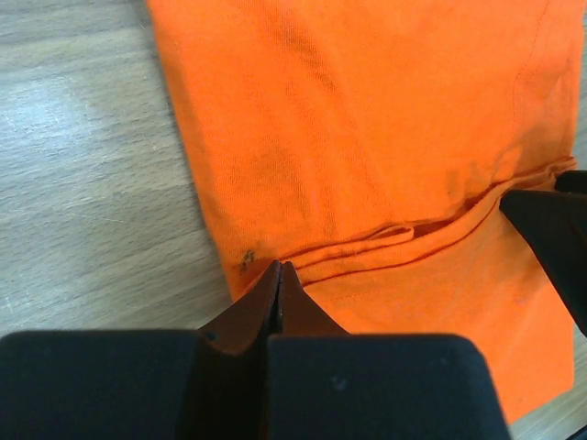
Estimate how far from the lens the spot at (106, 38) is.
1: 0.117 metres 2: 0.027 metres 3: 0.056 metres 4: 0.013 metres
1

Let me know the depth of the spot at (133, 72).
1: 0.085 metres 2: 0.123 metres
2

How far back from the lens is the spot at (128, 250)?
1: 0.139 metres 2: 0.246 metres 3: 0.044 metres 4: 0.078 metres
1

Compute the norm of the vector from the spot at (106, 38) to the spot at (3, 162).
1: 0.186 metres 2: 0.099 metres 3: 0.028 metres 4: 0.053 metres
4

How far is the spot at (555, 45) from me, looking through this camera?
1: 0.096 metres 2: 0.349 metres 3: 0.663 metres 4: 0.183 metres
4

Please give distance of the spot at (133, 72) from the spot at (71, 293).
1: 0.184 metres 2: 0.085 metres 3: 0.039 metres
2

Looking at this photo, what's the depth of the spot at (3, 162)?
1: 0.116 metres 2: 0.070 metres 3: 0.194 metres 4: 0.042 metres
1

How far off is the spot at (124, 262) from whoever took this picture?
1: 0.271 metres 2: 0.139 metres
2

